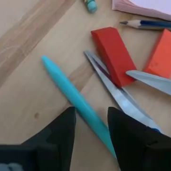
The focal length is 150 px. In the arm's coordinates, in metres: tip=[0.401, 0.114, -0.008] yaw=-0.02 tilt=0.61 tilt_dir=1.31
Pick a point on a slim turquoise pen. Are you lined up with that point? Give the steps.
Slim turquoise pen: at (82, 104)
Where the gripper would land if lowered vertically: (90, 112)
Error right in the picture ≈ -0.007 m
Error up in the picture ≈ 0.005 m
Picture right, in the arm's axes = (cos(yaw), sin(yaw)) = (cos(-0.02), sin(-0.02)) = (1.000, -0.020)
Picture up, in the arm's axes = (-sin(yaw), cos(yaw)) = (0.020, 1.000)
Move = error right · picture right + error up · picture up = -0.007 · (1.000, -0.020) + 0.005 · (0.020, 1.000) = (-0.007, 0.005) m
Target = tip + move = (0.401, 0.114) + (-0.007, 0.005) = (0.394, 0.119) m
Distance to move = √((-0.007)² + 0.005²) = 0.009 m
Lined up (within 0.02 m)? 0.009 < 0.02, so yes
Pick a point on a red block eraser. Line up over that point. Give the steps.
Red block eraser: at (114, 54)
Where the gripper would land if lowered vertically: (90, 112)
Error right in the picture ≈ 0.016 m
Error up in the picture ≈ 0.042 m
Picture right, in the arm's axes = (cos(yaw), sin(yaw)) = (cos(-0.02), sin(-0.02)) = (1.000, -0.020)
Picture up, in the arm's axes = (-sin(yaw), cos(yaw)) = (0.020, 1.000)
Move = error right · picture right + error up · picture up = 0.016 · (1.000, -0.020) + 0.042 · (0.020, 1.000) = (0.017, 0.042) m
Target = tip + move = (0.401, 0.114) + (0.017, 0.042) = (0.418, 0.156) m
Distance to move = √(0.017² + 0.042²) = 0.045 m
Already lined up (within 0.02 m)? 0.045 ≥ 0.02, so no
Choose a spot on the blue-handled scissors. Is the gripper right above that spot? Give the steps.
Blue-handled scissors: at (118, 90)
Where the gripper would land if lowered vertically: (90, 112)
Error right in the picture ≈ 0.021 m
Error up in the picture ≈ 0.015 m
Picture right, in the arm's axes = (cos(yaw), sin(yaw)) = (cos(-0.02), sin(-0.02)) = (1.000, -0.020)
Picture up, in the arm's axes = (-sin(yaw), cos(yaw)) = (0.020, 1.000)
Move = error right · picture right + error up · picture up = 0.021 · (1.000, -0.020) + 0.015 · (0.020, 1.000) = (0.021, 0.015) m
Target = tip + move = (0.401, 0.114) + (0.021, 0.015) = (0.422, 0.129) m
Distance to move = √(0.021² + 0.015²) = 0.026 m
Lined up (within 0.02 m)? 0.026 ≥ 0.02, so no
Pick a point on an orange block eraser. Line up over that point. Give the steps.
Orange block eraser: at (165, 53)
Where the gripper would land if lowered vertically: (90, 112)
Error right in the picture ≈ 0.063 m
Error up in the picture ≈ 0.048 m
Picture right, in the arm's axes = (cos(yaw), sin(yaw)) = (cos(-0.02), sin(-0.02)) = (1.000, -0.020)
Picture up, in the arm's axes = (-sin(yaw), cos(yaw)) = (0.020, 1.000)
Move = error right · picture right + error up · picture up = 0.063 · (1.000, -0.020) + 0.048 · (0.020, 1.000) = (0.064, 0.047) m
Target = tip + move = (0.401, 0.114) + (0.064, 0.047) = (0.465, 0.161) m
Distance to move = √(0.064² + 0.047²) = 0.079 m
Already lined up (within 0.02 m)? 0.079 ≥ 0.02, so no
